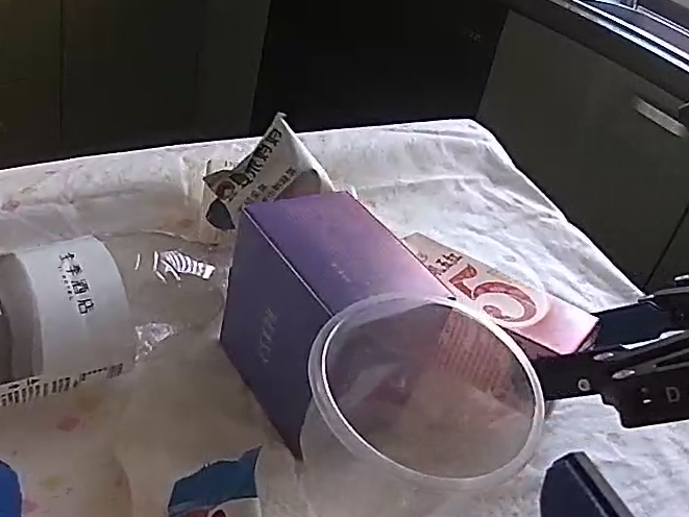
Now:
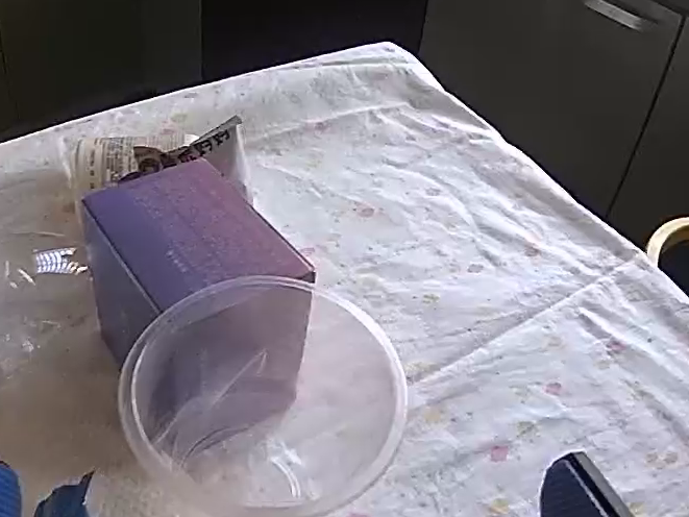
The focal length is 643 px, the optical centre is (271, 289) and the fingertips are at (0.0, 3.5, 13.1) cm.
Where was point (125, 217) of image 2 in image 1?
[287, 229]
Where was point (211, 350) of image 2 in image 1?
[365, 353]
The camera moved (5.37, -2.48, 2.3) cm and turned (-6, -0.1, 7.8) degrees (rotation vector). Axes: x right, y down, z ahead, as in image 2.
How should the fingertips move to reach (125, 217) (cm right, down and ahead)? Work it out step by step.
Same point in image 1: (287, 229)
Lens distortion: small
With the camera's turn undone = (287, 229) rotated by (6, 0.1, -7.8) degrees = (275, 159)
Disparity in x = 275 - 125 = 150 px
Pixels from centre = 275 - 271 = 4 px
Depth = (focal length × move right - pixels from centre × move ahead) / disparity = (643 × 5.37 - 4 × 2.3) / 150 = (3452.91 - 9.2) / 150 = 3443.71 / 150 = 23.0 cm
Right of the camera = (x - centre x) × depth / focal length = (125 - 271) × 23.0 / 643 = -5.2 cm
Down from the camera = (y - centre y) × depth / focal length = (217 - 289) × 23.0 / 643 = -2.6 cm
Offset = (right, down, depth) - fingertips = (-5.2, -2.6, 23.0) - (0.0, 3.5, 13.1) = (-5.2, -6.1, 9.9) cm
Between the fingers? no
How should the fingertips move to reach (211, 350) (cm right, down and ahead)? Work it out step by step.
Same point in image 1: (365, 353)
Lens distortion: small
With the camera's turn undone = (365, 353) rotated by (6, 0.1, -7.8) degrees = (369, 272)
Disparity in x = 369 - 211 = 158 px
Pixels from centre = 369 - 271 = 98 px
Depth = (focal length × move right - pixels from centre × move ahead) / disparity = (643 × 5.37 - 98 × 2.3) / 158 = (3452.91 - 225.4) / 158 = 3227.51 / 158 = 20.4 cm
Right of the camera = (x - centre x) × depth / focal length = (211 - 271) × 20.4 / 643 = -1.9 cm
Down from the camera = (y - centre y) × depth / focal length = (350 - 289) × 20.4 / 643 = 1.9 cm
Offset = (right, down, depth) - fingertips = (-1.9, 1.9, 20.4) - (0.0, 3.5, 13.1) = (-1.9, -1.6, 7.3) cm
Between the fingers? no
